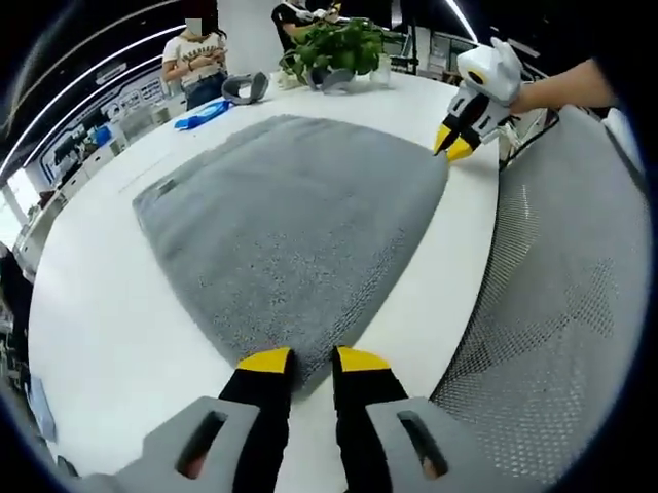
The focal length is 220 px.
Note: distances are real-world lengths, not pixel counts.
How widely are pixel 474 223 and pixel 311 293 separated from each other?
0.575 feet

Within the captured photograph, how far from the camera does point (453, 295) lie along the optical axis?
0.137m

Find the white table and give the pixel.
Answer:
(93, 308)

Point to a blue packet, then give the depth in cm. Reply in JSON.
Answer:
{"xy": [200, 115], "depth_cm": 47.2}

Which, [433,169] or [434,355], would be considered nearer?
[434,355]

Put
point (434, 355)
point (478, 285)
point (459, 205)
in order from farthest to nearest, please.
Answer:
point (459, 205) > point (478, 285) > point (434, 355)

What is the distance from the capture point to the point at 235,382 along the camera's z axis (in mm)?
72

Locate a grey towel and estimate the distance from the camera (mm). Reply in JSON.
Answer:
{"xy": [288, 204], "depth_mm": 201}

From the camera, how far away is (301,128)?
0.331m

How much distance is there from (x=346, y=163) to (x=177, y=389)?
27.7 centimetres

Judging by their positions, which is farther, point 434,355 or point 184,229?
point 184,229

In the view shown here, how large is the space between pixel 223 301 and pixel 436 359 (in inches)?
5.91

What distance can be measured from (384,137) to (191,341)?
352 mm

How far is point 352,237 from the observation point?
0.566ft

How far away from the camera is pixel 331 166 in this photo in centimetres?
24.0

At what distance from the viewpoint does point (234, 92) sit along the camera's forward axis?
567 millimetres

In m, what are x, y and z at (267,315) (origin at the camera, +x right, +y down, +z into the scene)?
(-0.034, 0.043, 0.135)

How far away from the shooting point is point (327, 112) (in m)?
0.398

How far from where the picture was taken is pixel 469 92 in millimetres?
185

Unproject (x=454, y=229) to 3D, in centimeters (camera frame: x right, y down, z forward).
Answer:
(12.6, -2.0, 17.6)

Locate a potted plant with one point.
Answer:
(344, 46)
